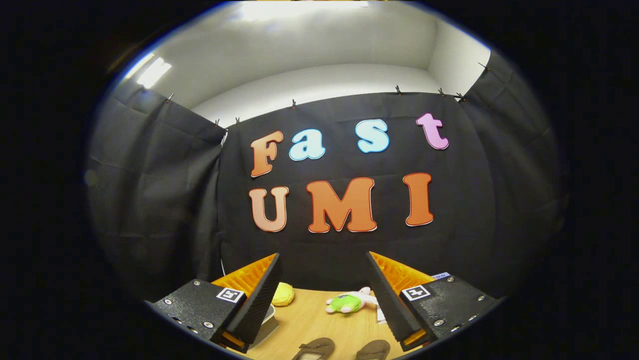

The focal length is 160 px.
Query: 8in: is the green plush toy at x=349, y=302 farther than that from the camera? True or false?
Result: True
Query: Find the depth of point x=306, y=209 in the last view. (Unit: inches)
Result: 34.8in
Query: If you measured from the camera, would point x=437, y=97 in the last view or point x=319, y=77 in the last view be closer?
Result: Point x=437, y=97 in the last view
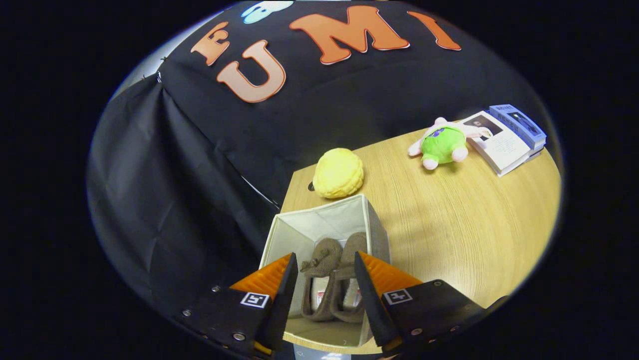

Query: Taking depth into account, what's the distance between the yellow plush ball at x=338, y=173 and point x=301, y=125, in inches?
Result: 14.5in
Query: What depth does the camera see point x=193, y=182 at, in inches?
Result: 24.1in
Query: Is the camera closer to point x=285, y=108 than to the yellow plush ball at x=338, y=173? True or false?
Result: False
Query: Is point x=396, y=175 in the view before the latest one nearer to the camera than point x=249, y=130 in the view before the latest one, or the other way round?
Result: Point x=396, y=175 in the view before the latest one
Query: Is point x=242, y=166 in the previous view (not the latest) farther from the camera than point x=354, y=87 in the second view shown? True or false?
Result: True
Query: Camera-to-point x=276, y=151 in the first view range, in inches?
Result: 41.2in
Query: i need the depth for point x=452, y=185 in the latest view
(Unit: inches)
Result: 12.7in
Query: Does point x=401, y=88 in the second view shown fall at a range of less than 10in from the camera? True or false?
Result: False
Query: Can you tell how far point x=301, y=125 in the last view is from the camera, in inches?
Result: 25.8in
